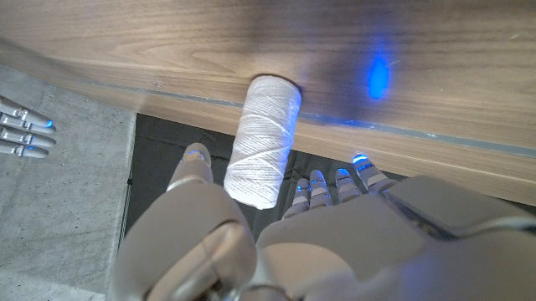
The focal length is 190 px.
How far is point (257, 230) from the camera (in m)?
0.627
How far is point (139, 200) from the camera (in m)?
0.864
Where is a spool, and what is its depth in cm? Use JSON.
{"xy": [261, 140], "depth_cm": 14.4}
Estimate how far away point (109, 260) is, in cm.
90.9
